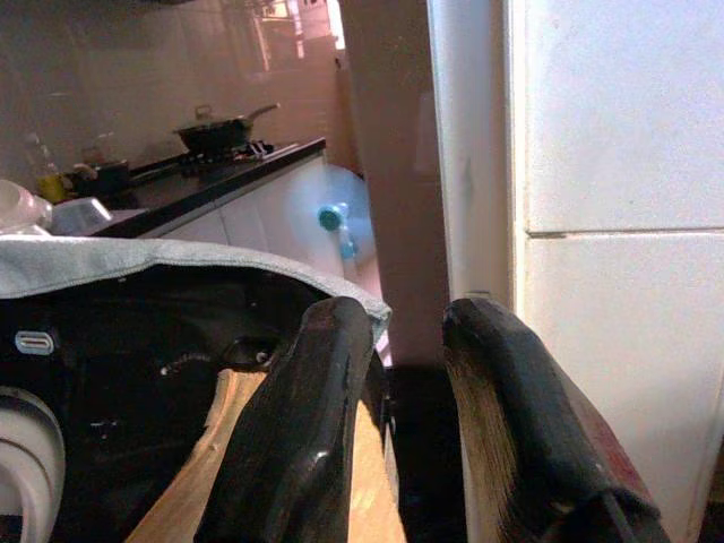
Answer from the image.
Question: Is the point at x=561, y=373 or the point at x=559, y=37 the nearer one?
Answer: The point at x=561, y=373

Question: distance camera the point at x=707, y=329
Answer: 11.6 inches

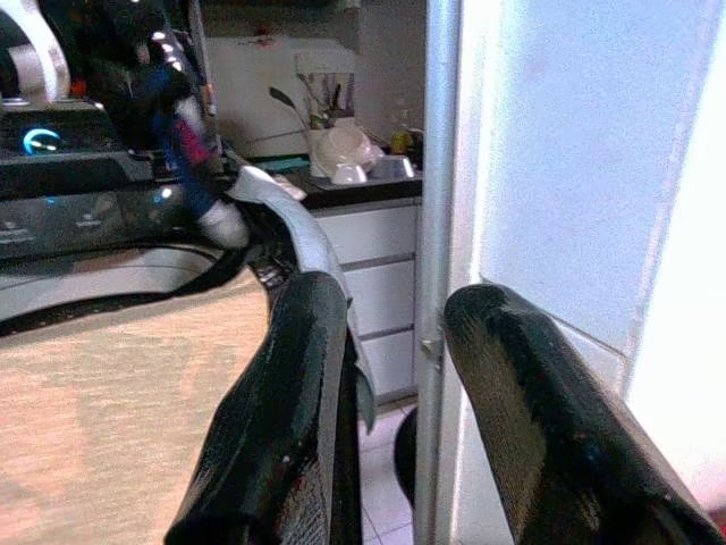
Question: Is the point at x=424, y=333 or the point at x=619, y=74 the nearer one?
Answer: The point at x=619, y=74

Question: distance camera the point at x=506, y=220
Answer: 11.6 inches

